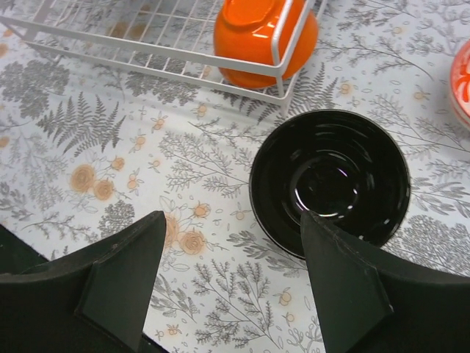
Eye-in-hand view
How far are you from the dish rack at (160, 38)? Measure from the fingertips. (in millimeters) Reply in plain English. Right now, the dish rack at (160, 38) is 375 mm from the gripper tips.
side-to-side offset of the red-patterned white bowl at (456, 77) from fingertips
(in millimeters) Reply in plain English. For the fingers to line up with the red-patterned white bowl at (456, 77), the hand should shift 204 mm right.
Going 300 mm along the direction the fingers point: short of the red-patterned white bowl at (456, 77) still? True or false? false
